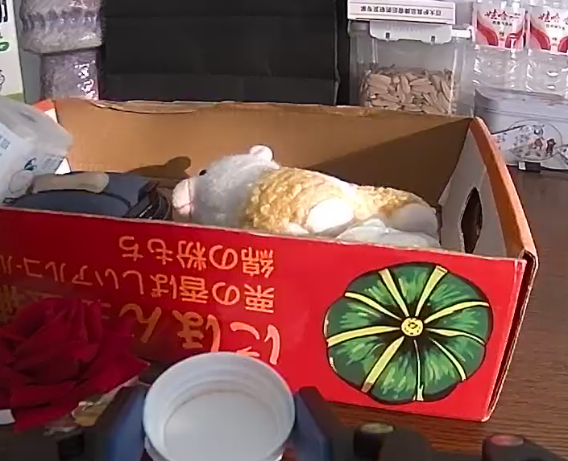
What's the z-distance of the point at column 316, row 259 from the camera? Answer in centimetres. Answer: Depth: 20.1 centimetres.
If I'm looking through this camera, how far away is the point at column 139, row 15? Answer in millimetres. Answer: I'd say 602 millimetres.
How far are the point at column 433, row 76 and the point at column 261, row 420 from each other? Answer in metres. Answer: roughly 0.479 metres
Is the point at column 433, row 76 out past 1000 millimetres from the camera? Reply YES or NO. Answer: NO
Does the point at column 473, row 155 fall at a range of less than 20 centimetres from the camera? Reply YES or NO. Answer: NO
